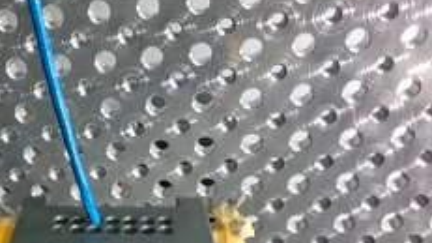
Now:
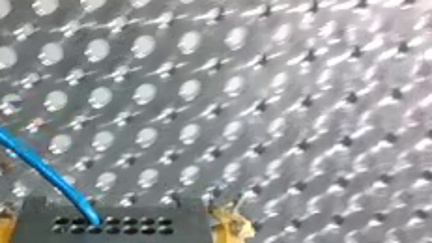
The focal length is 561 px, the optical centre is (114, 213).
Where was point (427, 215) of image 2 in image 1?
out of view
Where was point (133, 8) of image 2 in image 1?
out of view
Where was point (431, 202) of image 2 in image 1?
out of view
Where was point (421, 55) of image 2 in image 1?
out of view
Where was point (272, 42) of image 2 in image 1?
out of view
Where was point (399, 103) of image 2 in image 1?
out of view
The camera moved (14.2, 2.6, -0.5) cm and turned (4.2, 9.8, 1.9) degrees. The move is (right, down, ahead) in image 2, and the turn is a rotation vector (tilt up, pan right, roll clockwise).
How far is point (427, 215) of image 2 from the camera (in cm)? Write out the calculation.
Same point in image 1: out of view, so can't triangulate
Estimated depth ≈ 27.5 cm
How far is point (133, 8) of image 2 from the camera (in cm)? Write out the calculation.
Same point in image 1: out of view, so can't triangulate
Estimated depth ≈ 23.3 cm
